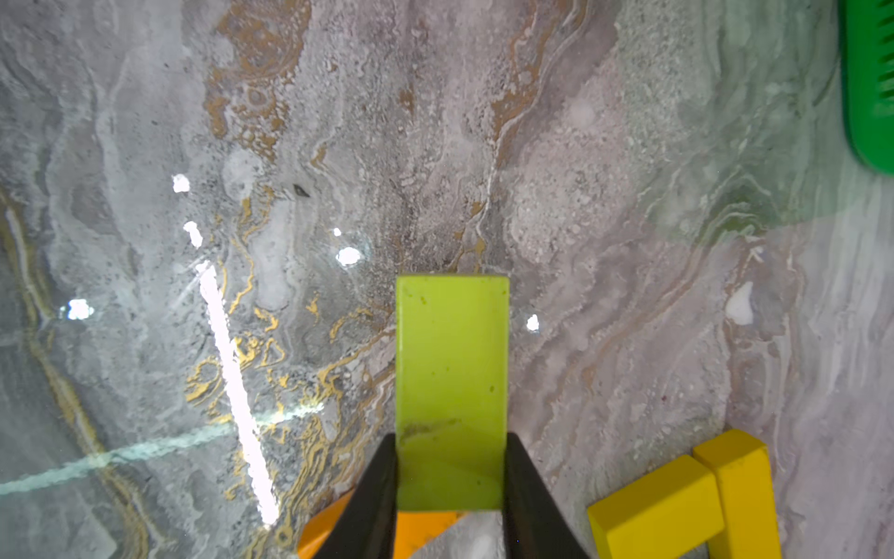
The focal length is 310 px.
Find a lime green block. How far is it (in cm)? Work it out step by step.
Position in the image: (451, 309)
Endpoints: (396, 392), (506, 393)
Span in the image = sqrt((506 - 396)^2 + (393 - 392)^2) = 110 px
Actual span: about 2.9 cm
Depth = focal length * actual span / span in the image = 310 * 2.9 / 110 = 8.2 cm
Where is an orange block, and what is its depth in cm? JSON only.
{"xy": [420, 527], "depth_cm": 12.1}
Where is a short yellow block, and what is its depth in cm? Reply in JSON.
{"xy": [662, 515], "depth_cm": 14.4}
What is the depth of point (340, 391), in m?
0.125
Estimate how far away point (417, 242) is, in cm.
12.6
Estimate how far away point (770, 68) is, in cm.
15.3
